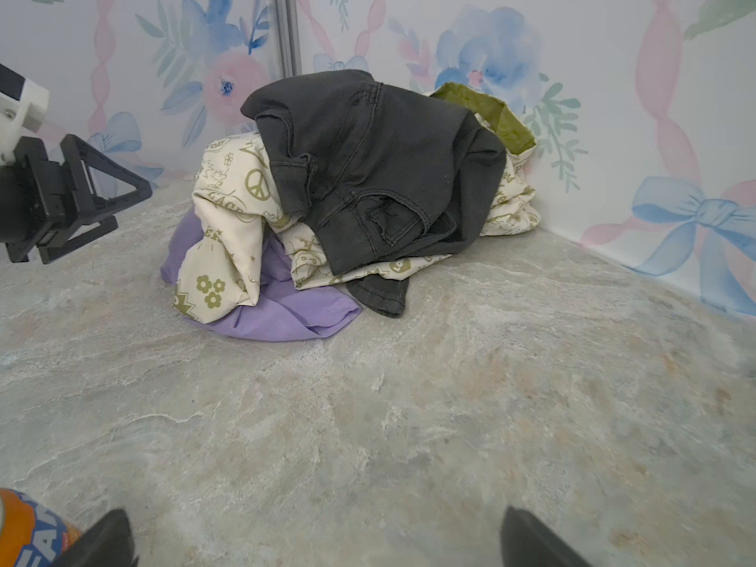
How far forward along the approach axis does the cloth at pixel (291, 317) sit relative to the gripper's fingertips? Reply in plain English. The approach-axis offset between the TCP and the cloth at pixel (291, 317) is 309 mm.
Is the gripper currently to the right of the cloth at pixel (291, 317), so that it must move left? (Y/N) Y
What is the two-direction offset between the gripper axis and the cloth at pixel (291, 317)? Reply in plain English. To line the gripper up with the cloth at pixel (291, 317) in its own frame, it should move 28 mm to the left and 110 mm down.
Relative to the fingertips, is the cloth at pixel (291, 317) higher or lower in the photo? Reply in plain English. The cloth at pixel (291, 317) is higher in the photo.
